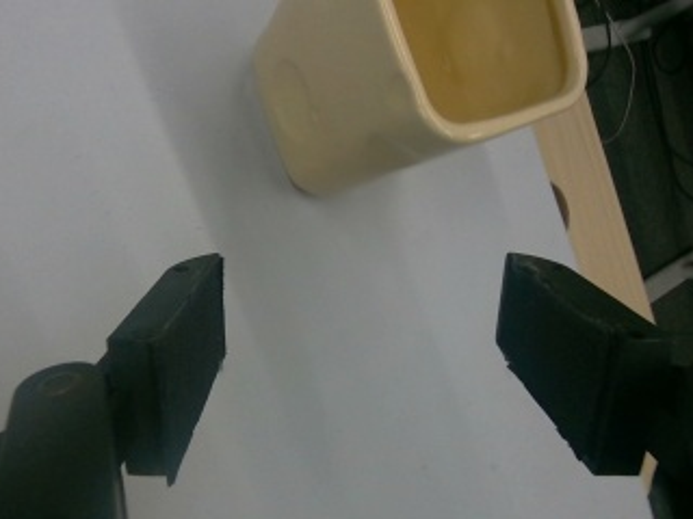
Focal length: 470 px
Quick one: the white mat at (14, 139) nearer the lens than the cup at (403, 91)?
no
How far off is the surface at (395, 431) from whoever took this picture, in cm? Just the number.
25.2
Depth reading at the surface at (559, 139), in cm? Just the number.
35.9
